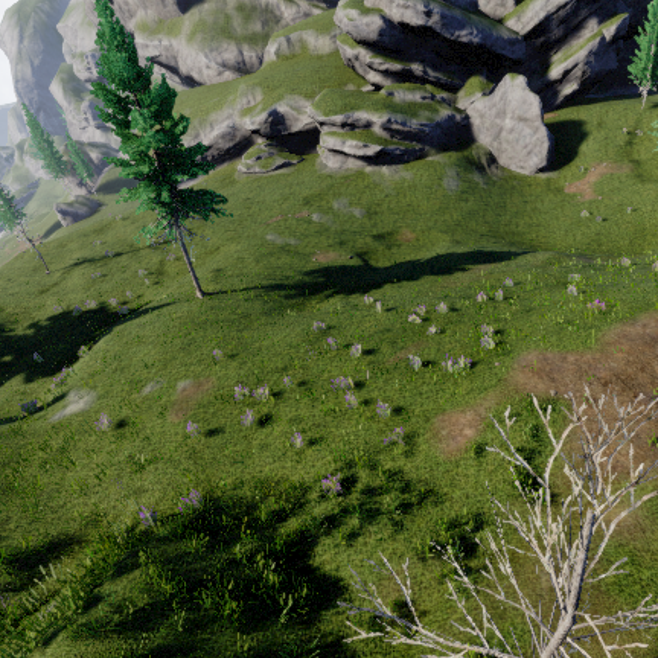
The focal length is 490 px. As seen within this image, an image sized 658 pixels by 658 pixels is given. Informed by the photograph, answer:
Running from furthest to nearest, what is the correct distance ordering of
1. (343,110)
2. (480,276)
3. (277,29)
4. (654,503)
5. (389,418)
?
(277,29) > (343,110) > (480,276) > (389,418) > (654,503)

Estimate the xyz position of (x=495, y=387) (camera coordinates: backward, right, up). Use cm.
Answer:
(-1637, 579, -199)

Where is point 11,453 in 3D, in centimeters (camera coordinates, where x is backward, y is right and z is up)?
(-2031, -1198, -466)

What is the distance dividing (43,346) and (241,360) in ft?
50.6

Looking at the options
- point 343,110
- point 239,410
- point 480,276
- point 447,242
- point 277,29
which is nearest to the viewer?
point 239,410

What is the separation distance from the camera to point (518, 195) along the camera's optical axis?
42.2m

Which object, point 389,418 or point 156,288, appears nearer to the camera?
point 389,418

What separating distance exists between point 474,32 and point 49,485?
4846cm

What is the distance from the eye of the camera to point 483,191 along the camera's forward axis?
1660 inches

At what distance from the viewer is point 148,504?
55.5 feet

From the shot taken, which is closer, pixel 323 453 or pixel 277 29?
pixel 323 453

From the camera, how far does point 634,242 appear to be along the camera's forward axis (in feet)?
108

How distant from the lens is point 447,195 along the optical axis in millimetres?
41222

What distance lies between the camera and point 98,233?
44.6 m

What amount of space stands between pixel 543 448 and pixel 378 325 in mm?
10955

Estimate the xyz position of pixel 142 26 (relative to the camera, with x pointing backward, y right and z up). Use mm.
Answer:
(-69793, -25969, 42831)

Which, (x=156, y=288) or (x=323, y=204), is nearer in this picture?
(x=156, y=288)

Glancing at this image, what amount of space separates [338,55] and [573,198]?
32181 mm

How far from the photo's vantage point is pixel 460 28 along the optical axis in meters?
44.1

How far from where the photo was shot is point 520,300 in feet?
76.8

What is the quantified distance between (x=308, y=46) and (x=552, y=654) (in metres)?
64.4

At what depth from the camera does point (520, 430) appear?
14.5 metres

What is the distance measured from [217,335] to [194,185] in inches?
1261
